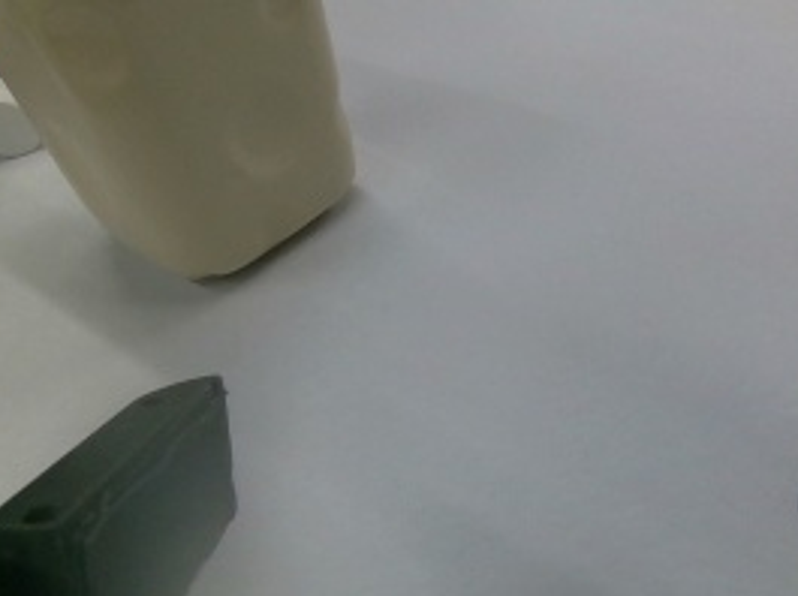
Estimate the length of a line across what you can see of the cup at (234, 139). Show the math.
Actual size ≈ 9.6 cm
Endpoints: (40, 139), (350, 139)
Size in pixels = 350 - 40 = 310 px
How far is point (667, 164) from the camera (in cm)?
24.3
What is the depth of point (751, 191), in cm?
22.8
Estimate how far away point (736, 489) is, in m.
0.155
